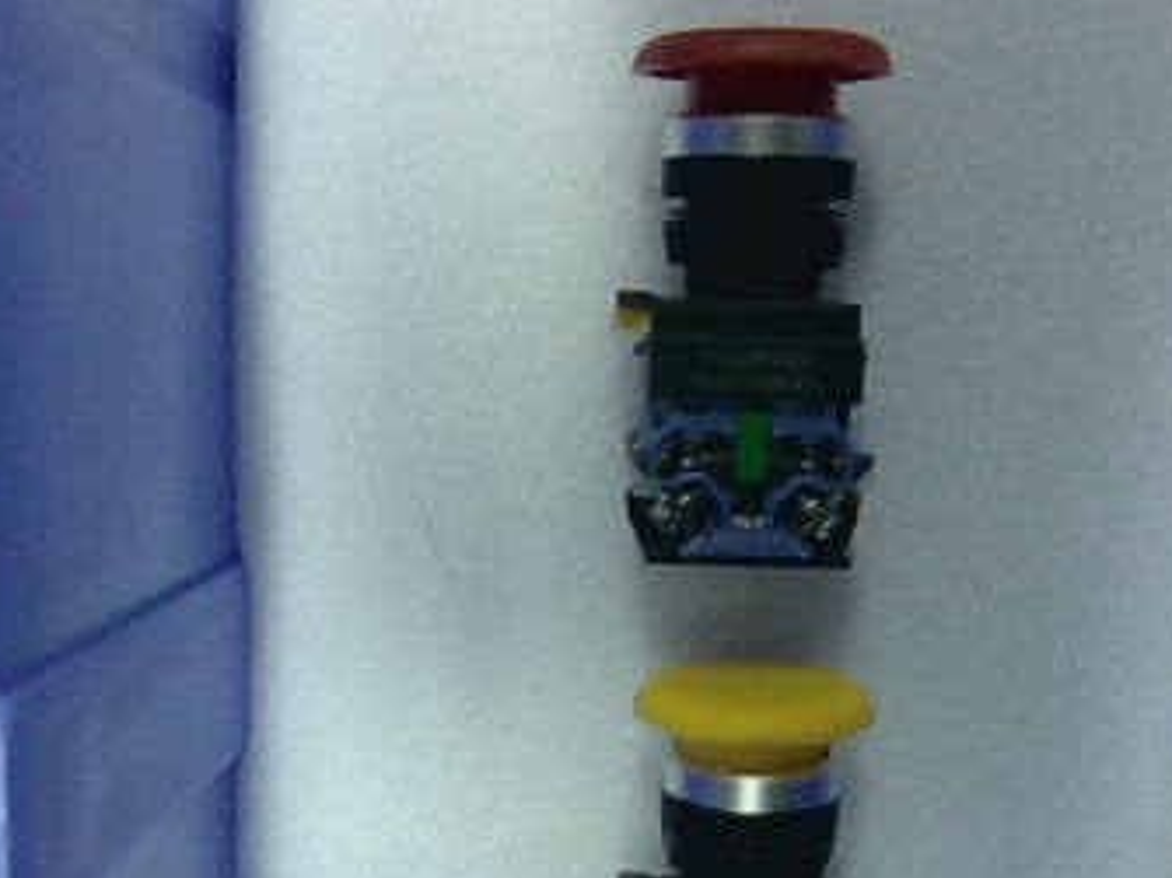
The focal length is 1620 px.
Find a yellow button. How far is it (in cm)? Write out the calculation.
Position in the image: (739, 718)
Edge pixels: (645, 717), (872, 717)
Size in pixels = 872 - 645 = 227 px
Real size: about 3.6 cm
Distance from the camera = focal length * real size / size in pixels = 1620 * 3.6 / 227 = 25.7 cm
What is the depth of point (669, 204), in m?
0.264
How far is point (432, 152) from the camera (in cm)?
26.2
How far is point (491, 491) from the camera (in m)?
0.274
